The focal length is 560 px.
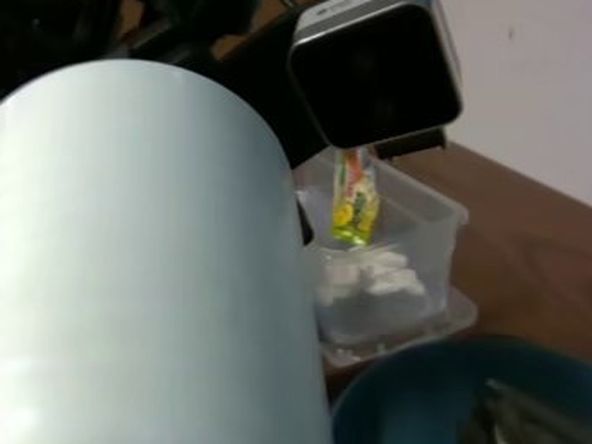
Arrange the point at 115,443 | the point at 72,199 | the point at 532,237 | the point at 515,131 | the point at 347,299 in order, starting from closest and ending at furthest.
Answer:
the point at 115,443
the point at 72,199
the point at 347,299
the point at 532,237
the point at 515,131

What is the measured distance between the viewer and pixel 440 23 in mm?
161

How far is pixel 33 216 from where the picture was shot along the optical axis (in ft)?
0.24

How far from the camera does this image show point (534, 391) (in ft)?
1.31

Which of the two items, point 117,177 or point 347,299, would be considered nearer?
point 117,177

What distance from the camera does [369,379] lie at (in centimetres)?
39.3

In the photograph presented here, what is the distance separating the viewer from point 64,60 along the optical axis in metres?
0.21

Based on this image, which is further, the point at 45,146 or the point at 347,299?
the point at 347,299

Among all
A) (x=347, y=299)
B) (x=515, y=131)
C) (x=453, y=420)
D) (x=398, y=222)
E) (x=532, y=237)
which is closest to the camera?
(x=453, y=420)

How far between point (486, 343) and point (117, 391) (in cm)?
38.9

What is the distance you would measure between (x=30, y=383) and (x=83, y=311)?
10 millimetres

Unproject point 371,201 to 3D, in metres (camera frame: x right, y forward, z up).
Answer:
(0.073, 0.589, 0.021)

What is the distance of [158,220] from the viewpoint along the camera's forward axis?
0.08m

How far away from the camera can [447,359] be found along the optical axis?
16.26 inches

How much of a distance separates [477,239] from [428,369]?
0.814 feet

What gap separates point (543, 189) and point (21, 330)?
718mm

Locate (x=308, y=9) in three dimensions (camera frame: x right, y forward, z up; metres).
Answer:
(0.003, 0.179, 0.067)

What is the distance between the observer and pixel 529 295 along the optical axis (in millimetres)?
537

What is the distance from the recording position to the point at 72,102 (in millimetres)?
88

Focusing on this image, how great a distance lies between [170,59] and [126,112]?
7.5 centimetres

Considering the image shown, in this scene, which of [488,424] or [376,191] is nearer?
[488,424]

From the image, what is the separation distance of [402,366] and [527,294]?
0.19 meters

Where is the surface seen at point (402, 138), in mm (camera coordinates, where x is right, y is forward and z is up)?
(32, 182, 26)
